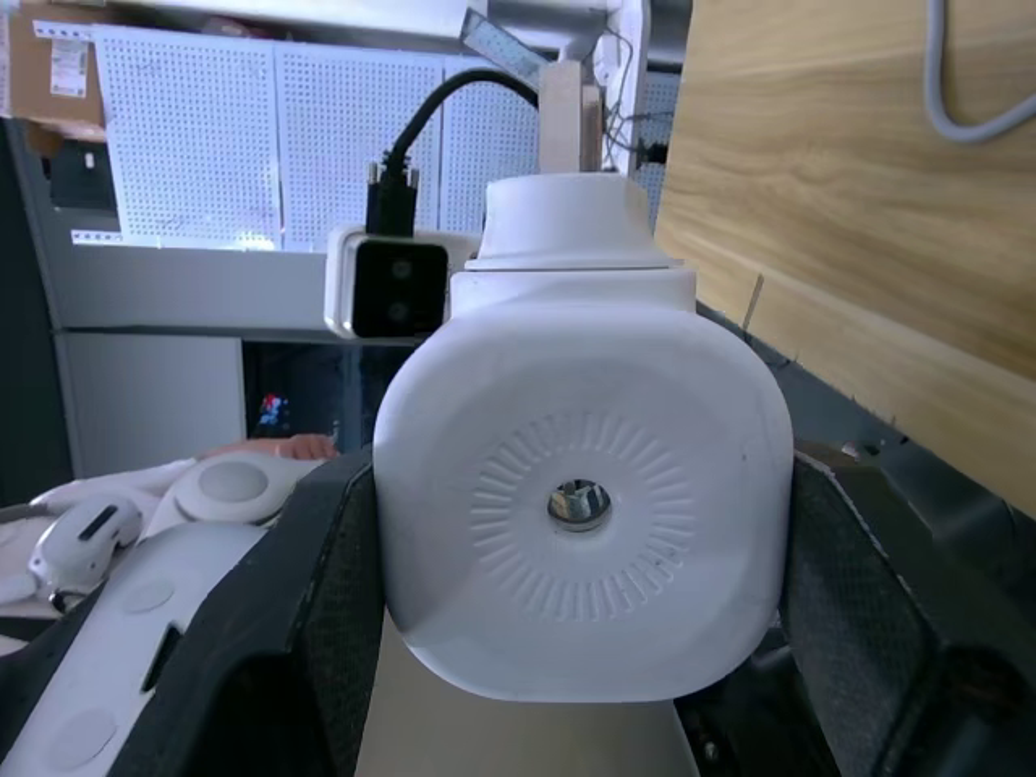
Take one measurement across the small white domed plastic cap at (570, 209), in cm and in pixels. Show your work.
True span ≈ 1.3 cm
Edges: (570, 173), (572, 267)
Span in the image = √((572 − 570)² + (267 − 173)²) = 94 px
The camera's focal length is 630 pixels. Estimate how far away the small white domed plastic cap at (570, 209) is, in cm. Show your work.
Distance = focal length × true span / span in the image = 630 × 1.3 / 94 = 8.7 cm
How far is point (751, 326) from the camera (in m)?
0.509
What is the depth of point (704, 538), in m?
0.085
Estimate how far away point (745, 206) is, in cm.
52.0
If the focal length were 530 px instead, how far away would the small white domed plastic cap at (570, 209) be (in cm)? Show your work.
Distance = focal length × true span / span in the image = 530 × 1.3 / 94 = 7.3 cm
